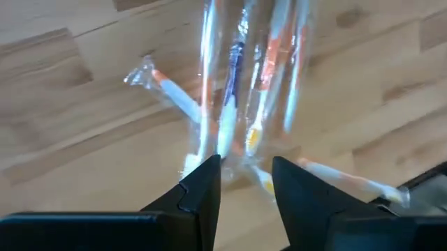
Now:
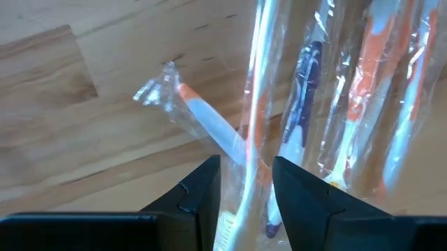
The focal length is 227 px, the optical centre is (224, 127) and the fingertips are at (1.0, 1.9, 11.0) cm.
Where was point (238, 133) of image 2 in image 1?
[195, 102]
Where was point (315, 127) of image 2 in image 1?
[242, 95]
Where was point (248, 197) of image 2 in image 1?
[205, 143]
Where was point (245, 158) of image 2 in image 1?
[201, 118]
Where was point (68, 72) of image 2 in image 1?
[67, 63]
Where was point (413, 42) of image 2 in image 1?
[294, 43]
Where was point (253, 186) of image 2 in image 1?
[207, 135]
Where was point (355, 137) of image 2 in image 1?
[266, 100]
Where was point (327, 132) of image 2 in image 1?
[249, 98]
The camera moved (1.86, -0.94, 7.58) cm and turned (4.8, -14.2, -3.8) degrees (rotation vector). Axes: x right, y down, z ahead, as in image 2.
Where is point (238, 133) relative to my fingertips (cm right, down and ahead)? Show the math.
Match in image 1: (195, 102)
Lens distortion: small, but there's too little parallax to triangulate reliably
Estimated depth ≈ 13.5 cm
Right of the camera = (x − centre x) × depth ÷ focal length = (238 − 224) × 13.5 ÷ 227 = 0.8 cm
Down from the camera = (y − centre y) × depth ÷ focal length = (133 − 127) × 13.5 ÷ 227 = 0.4 cm
From the fingertips = (right, down, depth) − fingertips = (0.8, 0.4, 13.5) − (1.0, 1.9, 11.0) = (-0.2, -1.5, 2.5) cm
Between the fingers? no
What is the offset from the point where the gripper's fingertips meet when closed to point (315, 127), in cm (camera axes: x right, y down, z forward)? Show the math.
Match in image 1: (242, 95)
Lens distortion: small
Without the rotation = (242, 95) rotated by (-4.8, 14.2, 3.8) degrees = (302, 116)
Shift in x = 302 − 315 = -13 px
Pixels from centre = 302 − 224 = 78 px
Depth = (focal length × move right − pixels from centre × move ahead) ÷ shift = (227 × 1.86 − 78 × 7.58) ÷ (-13) = (422.22 − 591.24) ÷ (-13) = -169.02 ÷ (-13) = 13.0 cm
Right of the camera = (x − centre x) × depth ÷ focal length = (315 − 224) × 13.0 ÷ 227 = 5.2 cm
Down from the camera = (y − centre y) × depth ÷ focal length = (127 − 127) × 13.0 ÷ 227 = 0.0 cm
From the fingertips = (right, down, depth) − fingertips = (5.2, 0.0, 13.0) − (1.0, 1.9, 11.0) = (4.2, -1.9, 2.0) cm
Between the fingers? no
